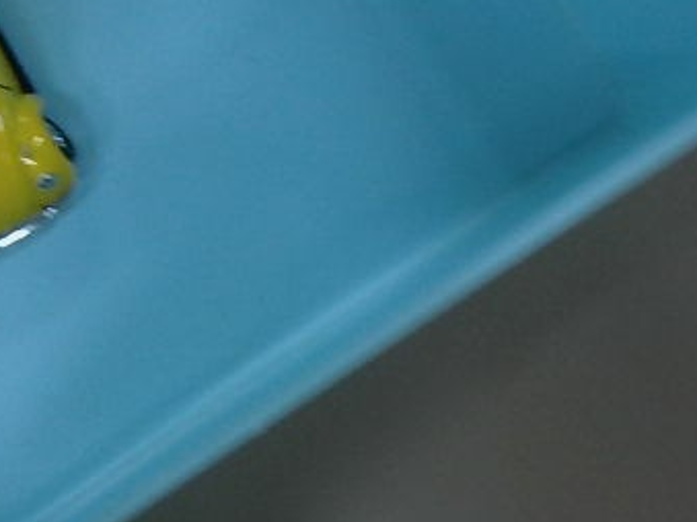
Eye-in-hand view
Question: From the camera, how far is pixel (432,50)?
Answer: 30.0 centimeters.

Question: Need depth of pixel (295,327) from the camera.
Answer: 30.6 centimeters.

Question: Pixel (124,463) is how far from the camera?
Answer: 30.8 centimeters.

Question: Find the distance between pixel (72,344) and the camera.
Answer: 31.1 centimeters.

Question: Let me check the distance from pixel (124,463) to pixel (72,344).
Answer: 4.2 centimeters.

